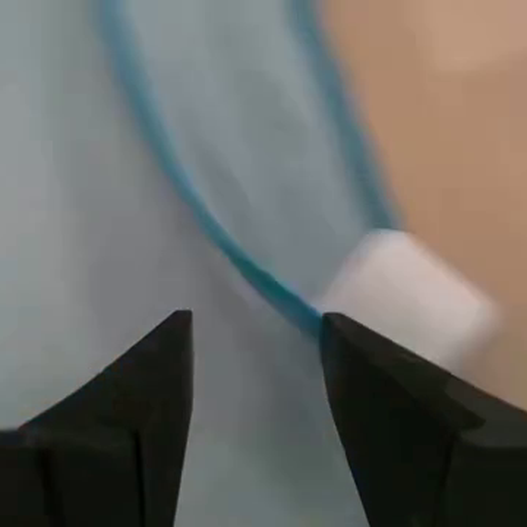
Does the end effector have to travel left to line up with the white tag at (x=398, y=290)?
no
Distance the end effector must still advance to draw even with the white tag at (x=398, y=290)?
~1.5 in
